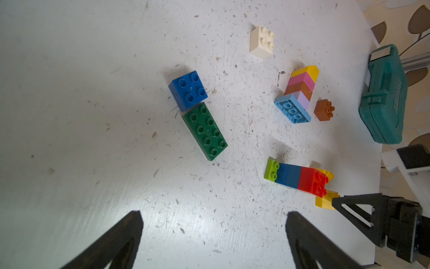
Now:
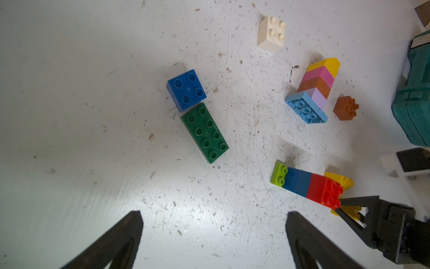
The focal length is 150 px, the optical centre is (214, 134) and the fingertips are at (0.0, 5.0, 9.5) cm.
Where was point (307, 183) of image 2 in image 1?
[297, 176]
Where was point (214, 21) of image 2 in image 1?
[211, 28]
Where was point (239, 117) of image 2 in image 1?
[235, 117]
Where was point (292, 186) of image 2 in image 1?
[283, 180]
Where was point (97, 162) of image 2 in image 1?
[100, 162]
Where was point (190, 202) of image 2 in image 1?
[191, 199]
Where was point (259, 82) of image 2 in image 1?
[251, 85]
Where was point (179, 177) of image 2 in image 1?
[181, 175]
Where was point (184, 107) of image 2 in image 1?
[187, 106]
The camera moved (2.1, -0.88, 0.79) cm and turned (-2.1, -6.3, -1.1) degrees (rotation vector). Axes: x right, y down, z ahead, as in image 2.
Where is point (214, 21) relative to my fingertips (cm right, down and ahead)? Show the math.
In image 1: (211, 28)
Lens distortion: small
Without the rotation = (211, 28) rotated by (2.1, 6.3, 1.1) degrees = (230, 19)
Parallax in x = 230 - 214 = 16 px
Pixels from centre = 230 - 214 = 16 px
Depth = (focal length · move right - pixels from centre · move ahead) / parallax = (150 · 2.1 - 16 · 0.79) / 16 = (315 - 12.64) / 16 = 302.36 / 16 = 18.9 cm
Right of the camera ≈ 0.0 cm
Down from the camera ≈ -13.4 cm
From the fingertips = (right, down, depth) - fingertips = (0.0, -13.4, 18.9) - (0.0, 5.0, 9.5) = (0.0, -18.4, 9.4) cm
Between the fingers? no
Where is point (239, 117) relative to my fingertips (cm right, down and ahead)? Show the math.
In image 1: (235, 117)
Lens distortion: small
Without the rotation = (235, 117) rotated by (2.1, 6.3, 1.1) degrees = (253, 112)
Parallax in x = 253 - 239 = 14 px
Pixels from centre = 253 - 214 = 39 px
Depth = (focal length · move right - pixels from centre · move ahead) / parallax = (150 · 2.1 - 39 · 0.79) / 14 = (315 - 30.81) / 14 = 284.19 / 14 = 20.3 cm
Right of the camera ≈ 3.4 cm
Down from the camera ≈ -2.1 cm
From the fingertips = (right, down, depth) - fingertips = (3.4, -2.1, 20.3) - (0.0, 5.0, 9.5) = (3.4, -7.1, 10.8) cm
Between the fingers? no
